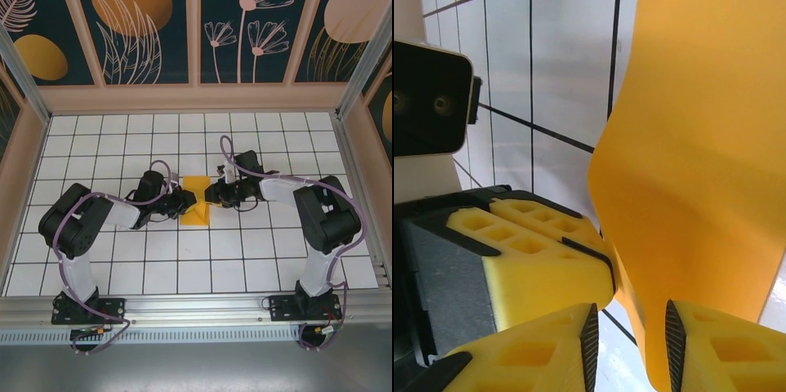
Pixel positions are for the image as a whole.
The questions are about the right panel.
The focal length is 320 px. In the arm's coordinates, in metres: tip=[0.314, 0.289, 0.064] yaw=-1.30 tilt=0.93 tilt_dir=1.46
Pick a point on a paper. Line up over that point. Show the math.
Paper: at (732, 163)
Spot straight below the gripper: (737, 272)
Error right in the image ≈ -0.003 m
Error up in the image ≈ 0.042 m
Image right, in the arm's axes = (cos(yaw), sin(yaw)) = (cos(-1.30), sin(-1.30)) = (0.267, -0.964)
Image up, in the arm's axes = (-sin(yaw), cos(yaw)) = (0.964, 0.267)
Move = error right × image right + error up × image up = -0.003 × (0.267, -0.964) + 0.042 × (0.964, 0.267) = (0.040, 0.014) m
Goal = tip + move = (0.314, 0.289) + (0.040, 0.014) = (0.354, 0.303) m
Distance to move = √(0.040² + 0.014²) = 0.042 m
Lined up before the move (within 0.02 m)? 0.042 ≥ 0.02, so no
